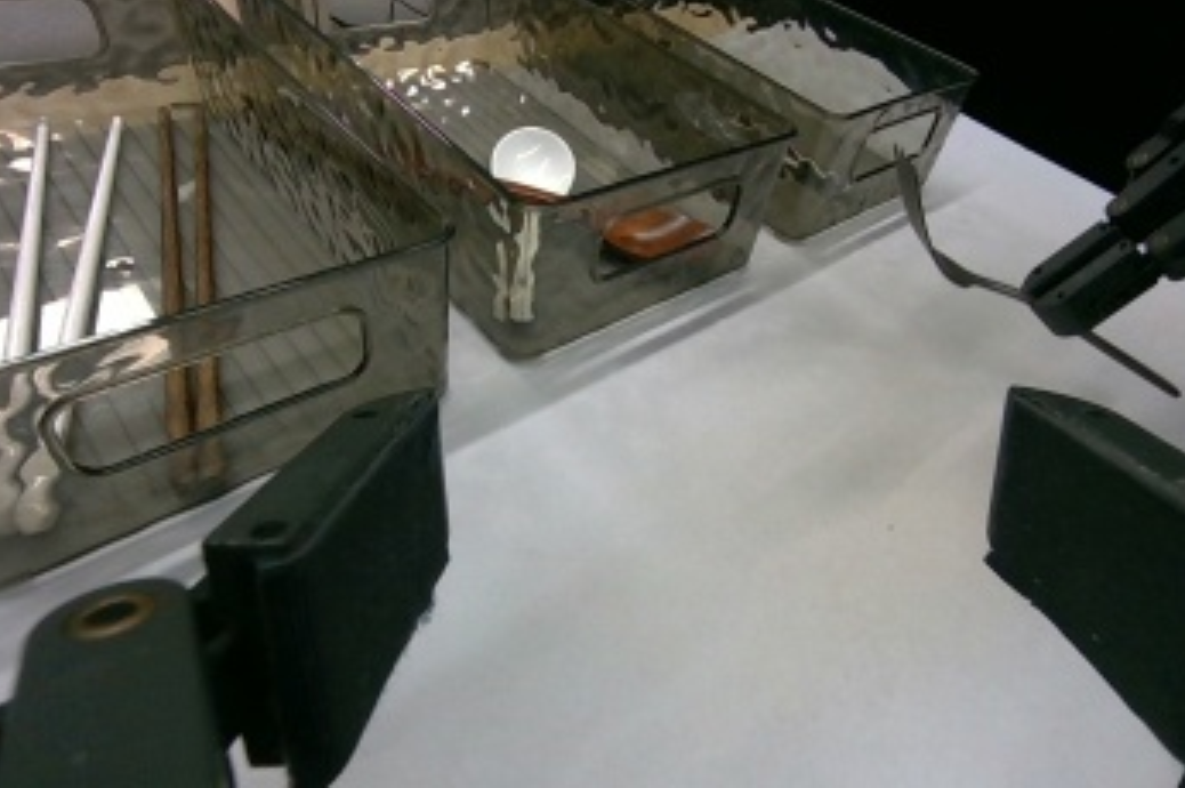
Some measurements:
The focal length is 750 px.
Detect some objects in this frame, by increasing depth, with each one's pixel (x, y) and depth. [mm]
brown wooden chopstick: [210, 399], 255 mm
white chopstick: [22, 327], 265 mm
white chopstick: [80, 310], 278 mm
brown wooden chopstick: [172, 272], 302 mm
white spoon: [535, 162], 380 mm

